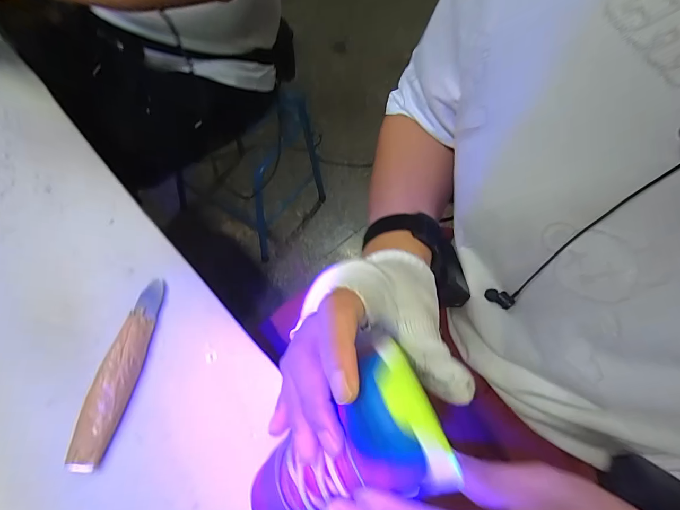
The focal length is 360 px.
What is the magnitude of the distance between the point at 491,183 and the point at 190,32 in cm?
59.5

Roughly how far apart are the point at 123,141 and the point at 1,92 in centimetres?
21.7

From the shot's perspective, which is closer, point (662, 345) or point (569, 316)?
point (662, 345)

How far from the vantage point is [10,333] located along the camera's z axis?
34.0cm

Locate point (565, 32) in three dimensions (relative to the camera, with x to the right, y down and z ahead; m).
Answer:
(0.132, -0.131, 0.212)

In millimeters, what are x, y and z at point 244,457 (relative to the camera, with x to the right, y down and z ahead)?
(-83, 175, 313)

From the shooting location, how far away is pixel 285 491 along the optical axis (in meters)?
0.214

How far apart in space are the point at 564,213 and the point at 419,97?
0.623 feet

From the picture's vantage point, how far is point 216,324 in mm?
364

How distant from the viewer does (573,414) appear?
1.035 feet

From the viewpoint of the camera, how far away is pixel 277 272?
47.19 inches

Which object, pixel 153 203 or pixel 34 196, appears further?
pixel 153 203

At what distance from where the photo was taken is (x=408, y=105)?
0.378 metres

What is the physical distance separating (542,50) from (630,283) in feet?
0.517

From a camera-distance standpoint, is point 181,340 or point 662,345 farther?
point 181,340

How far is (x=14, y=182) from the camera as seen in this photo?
1.412 ft

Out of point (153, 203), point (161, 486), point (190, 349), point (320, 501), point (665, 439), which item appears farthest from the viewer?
point (153, 203)

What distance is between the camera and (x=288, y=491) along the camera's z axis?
21.4cm

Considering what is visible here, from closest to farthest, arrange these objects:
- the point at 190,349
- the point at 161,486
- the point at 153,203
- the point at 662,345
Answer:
the point at 662,345
the point at 161,486
the point at 190,349
the point at 153,203

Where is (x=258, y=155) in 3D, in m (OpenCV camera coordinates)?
(-0.282, -0.342, 1.244)

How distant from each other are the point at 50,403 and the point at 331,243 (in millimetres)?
986

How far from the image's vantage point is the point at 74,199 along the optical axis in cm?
42.5

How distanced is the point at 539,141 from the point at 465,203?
0.275 feet
